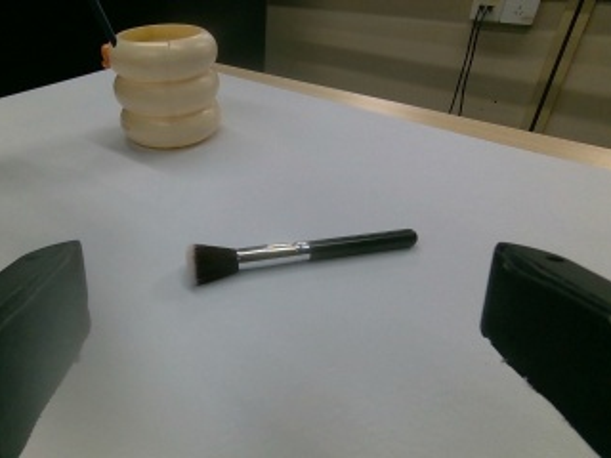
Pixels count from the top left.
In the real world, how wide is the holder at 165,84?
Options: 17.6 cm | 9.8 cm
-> 9.8 cm
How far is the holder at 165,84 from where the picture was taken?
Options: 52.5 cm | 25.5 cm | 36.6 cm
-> 36.6 cm
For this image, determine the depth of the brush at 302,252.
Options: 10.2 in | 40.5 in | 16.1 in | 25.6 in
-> 10.2 in
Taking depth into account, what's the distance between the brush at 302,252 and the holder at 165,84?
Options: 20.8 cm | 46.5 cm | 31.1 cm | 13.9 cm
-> 20.8 cm
